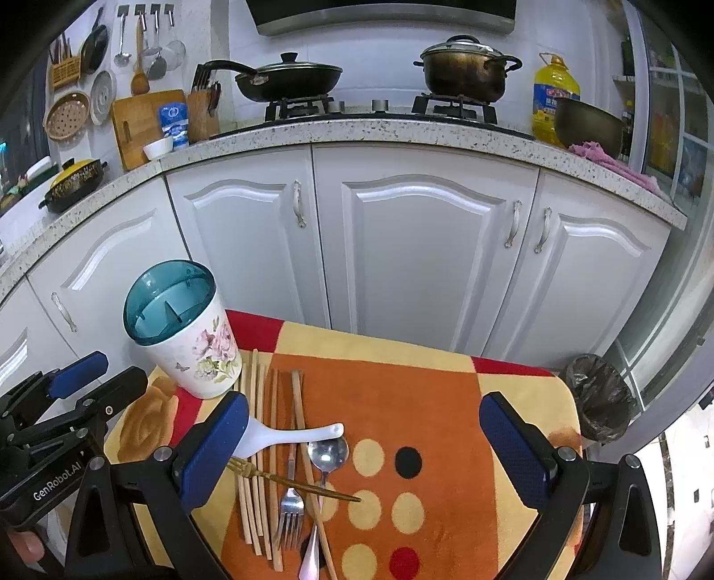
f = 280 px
Is point column 414, row 137 or is point column 544, row 413 the farther one from the camera? Answer in a sentence.
Comparing how far point column 414, row 137 and point column 544, row 413 are from the camera, the farther is point column 414, row 137.

Estimate depth: point column 168, row 487. Roughly is fine. Answer in a sentence.
From the lens, point column 168, row 487 is about 2 inches away.

Camera-wise, point column 217, row 350 or point column 540, row 220, which is closer? Answer in a sentence.
Of point column 217, row 350 and point column 540, row 220, the shallower in depth is point column 217, row 350.

Is it the case that point column 448, row 491 is closer to the camera than point column 189, row 410? (Y/N)
Y.

In the actual world, point column 540, row 220 is how far from point column 448, row 491? Roughly is fine. Answer in a sentence.
The distance of point column 540, row 220 from point column 448, row 491 is about 20 inches.

